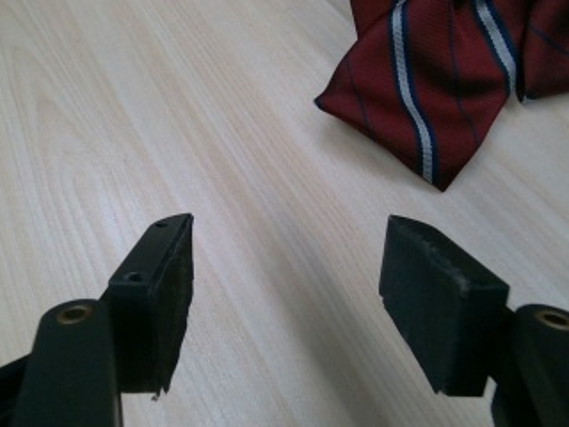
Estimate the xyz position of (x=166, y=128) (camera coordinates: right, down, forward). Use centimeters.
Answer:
(-5.6, -4.0, 17.8)

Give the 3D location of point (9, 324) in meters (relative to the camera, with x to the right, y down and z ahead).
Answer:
(-0.122, 0.050, 0.161)

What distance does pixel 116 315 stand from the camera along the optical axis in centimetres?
6.7

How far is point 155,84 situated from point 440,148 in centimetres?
13.2

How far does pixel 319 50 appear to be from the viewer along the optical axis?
0.586 ft

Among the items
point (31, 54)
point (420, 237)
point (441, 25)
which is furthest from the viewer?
point (31, 54)

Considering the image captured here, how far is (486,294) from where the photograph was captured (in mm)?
71

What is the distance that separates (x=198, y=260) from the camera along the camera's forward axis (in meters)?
0.16

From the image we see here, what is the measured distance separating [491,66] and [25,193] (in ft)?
0.69

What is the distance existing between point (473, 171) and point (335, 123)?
57mm

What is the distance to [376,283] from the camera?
149 mm

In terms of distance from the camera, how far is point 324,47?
0.18m

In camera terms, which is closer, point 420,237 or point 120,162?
point 420,237

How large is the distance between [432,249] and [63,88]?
0.20m

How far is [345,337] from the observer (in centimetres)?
14.5

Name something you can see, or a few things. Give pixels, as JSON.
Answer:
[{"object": "red tie", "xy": [441, 88]}]

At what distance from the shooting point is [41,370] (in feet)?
0.17

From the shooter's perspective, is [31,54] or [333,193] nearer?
[333,193]
